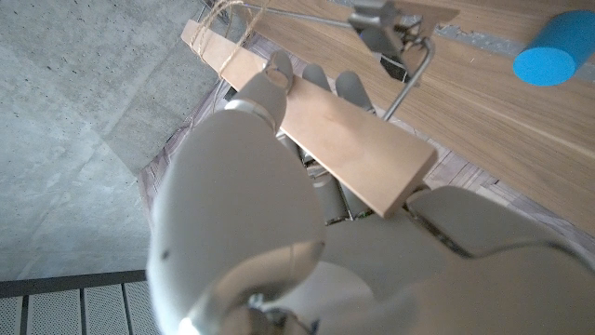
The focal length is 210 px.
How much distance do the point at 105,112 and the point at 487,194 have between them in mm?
1231

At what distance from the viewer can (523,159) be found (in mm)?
316

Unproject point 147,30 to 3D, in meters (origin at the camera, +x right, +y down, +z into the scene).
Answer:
(-0.538, -0.484, 0.764)

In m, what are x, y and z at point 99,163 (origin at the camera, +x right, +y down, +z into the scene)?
(-0.850, -0.038, 0.911)

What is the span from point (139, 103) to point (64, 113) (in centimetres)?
23.3

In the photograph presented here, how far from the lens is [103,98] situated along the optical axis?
80.0cm

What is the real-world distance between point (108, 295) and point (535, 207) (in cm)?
179.8

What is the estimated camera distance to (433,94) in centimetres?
35.6

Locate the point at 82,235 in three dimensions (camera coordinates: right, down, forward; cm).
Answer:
(-106.8, 29.4, 104.8)

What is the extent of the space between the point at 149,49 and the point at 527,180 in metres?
1.14

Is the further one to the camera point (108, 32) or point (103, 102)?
point (103, 102)

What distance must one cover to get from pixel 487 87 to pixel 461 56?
51 mm

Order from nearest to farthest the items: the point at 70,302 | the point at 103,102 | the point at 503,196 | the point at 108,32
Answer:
the point at 503,196 → the point at 108,32 → the point at 103,102 → the point at 70,302

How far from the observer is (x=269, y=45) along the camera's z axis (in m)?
0.84

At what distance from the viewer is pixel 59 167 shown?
0.84 meters

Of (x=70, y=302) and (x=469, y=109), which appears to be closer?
(x=469, y=109)

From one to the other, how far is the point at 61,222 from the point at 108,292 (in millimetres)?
484

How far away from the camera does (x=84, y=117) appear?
79.8cm

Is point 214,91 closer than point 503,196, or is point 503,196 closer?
point 503,196

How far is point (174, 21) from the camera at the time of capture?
795 mm

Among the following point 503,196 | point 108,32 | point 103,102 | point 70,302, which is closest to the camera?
point 503,196

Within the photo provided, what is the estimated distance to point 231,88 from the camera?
0.88 metres

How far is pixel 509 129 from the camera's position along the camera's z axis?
0.972ft
